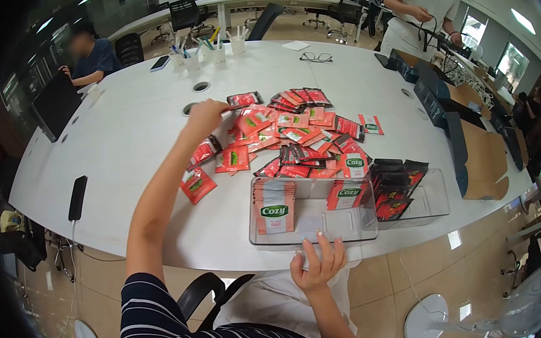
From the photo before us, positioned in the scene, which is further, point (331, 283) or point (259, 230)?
point (331, 283)

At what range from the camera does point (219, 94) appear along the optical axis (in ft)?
1.867

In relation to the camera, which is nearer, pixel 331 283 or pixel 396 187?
pixel 396 187

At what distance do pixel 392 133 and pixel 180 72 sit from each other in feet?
2.680

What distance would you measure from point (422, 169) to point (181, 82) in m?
0.798

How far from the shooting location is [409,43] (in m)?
0.749

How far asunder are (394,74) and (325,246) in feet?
2.769

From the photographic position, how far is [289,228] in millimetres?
335

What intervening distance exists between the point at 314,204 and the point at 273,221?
0.095 meters

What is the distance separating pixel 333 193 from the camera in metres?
0.332

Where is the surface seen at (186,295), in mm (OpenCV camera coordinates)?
(-216, 311, 378)

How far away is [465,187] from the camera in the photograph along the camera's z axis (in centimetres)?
33.7

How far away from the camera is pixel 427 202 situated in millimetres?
357

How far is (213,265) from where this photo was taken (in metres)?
0.317

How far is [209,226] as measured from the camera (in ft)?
1.141

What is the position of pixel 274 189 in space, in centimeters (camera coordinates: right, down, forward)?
(0.6, 3.2, 31.0)

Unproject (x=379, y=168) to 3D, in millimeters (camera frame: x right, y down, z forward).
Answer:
(193, -1, 309)

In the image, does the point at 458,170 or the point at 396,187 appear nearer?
the point at 396,187

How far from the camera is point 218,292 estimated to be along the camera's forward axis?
525 mm

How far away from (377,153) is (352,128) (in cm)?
9.5

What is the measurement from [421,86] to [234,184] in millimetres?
806
